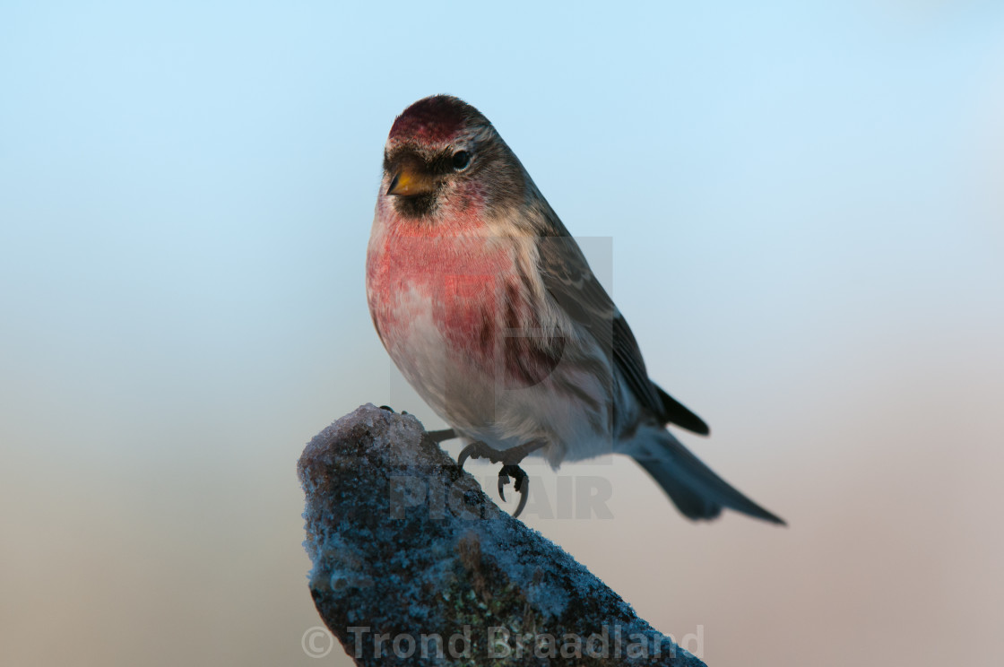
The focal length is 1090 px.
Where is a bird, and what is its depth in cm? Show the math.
Position in the image: (513, 317)
Opposite edges: (384, 149), (694, 519)
Size in the image = √((694 − 384)² + (519 − 149)²) = 483 px
Actual size ≈ 10.8 cm
Distance from the camera = focal length × actual size ÷ size in the image = 1090 × 10.8 ÷ 483 = 24.4 cm
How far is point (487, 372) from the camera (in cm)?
23.6
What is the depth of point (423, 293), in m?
0.234
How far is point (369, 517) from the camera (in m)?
0.206
